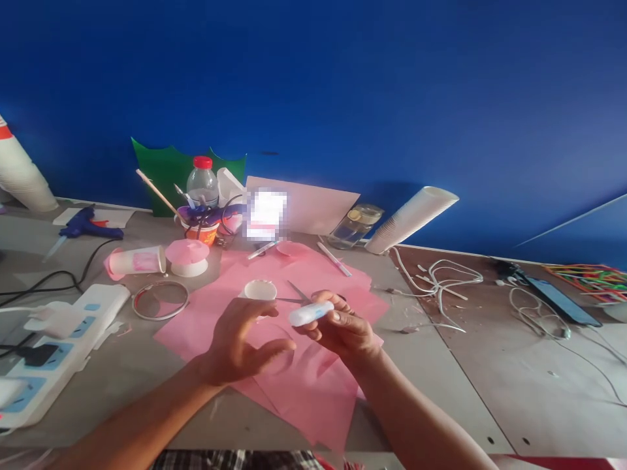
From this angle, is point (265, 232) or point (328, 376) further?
point (265, 232)

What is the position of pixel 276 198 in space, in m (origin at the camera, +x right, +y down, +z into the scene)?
(-0.088, -0.113, 0.475)

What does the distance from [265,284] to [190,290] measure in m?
0.143

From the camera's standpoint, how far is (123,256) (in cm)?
29.3

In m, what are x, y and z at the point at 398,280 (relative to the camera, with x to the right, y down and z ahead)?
(0.195, 0.147, 0.560)

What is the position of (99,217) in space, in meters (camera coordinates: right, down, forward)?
(-0.499, -0.056, 0.391)

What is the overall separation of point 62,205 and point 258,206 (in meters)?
0.478

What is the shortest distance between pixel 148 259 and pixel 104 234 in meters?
0.176

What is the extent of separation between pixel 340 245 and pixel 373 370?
1.242 ft

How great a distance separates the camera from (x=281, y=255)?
487 millimetres

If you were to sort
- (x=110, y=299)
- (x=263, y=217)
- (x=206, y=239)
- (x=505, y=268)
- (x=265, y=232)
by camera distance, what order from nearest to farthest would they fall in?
(x=110, y=299) → (x=206, y=239) → (x=263, y=217) → (x=265, y=232) → (x=505, y=268)

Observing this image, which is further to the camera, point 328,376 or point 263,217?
point 263,217

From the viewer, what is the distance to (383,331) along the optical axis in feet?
1.396

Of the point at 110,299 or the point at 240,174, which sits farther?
the point at 240,174

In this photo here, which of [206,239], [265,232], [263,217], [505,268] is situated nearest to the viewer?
[206,239]

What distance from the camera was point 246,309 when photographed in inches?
8.25

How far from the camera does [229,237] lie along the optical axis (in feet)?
1.588

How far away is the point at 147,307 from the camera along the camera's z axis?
286 mm

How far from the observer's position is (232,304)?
0.226 meters

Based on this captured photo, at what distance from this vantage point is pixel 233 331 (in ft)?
0.644

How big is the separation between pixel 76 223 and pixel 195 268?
29.3cm

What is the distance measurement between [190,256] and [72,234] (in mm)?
289

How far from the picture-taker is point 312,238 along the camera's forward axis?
22.88 inches
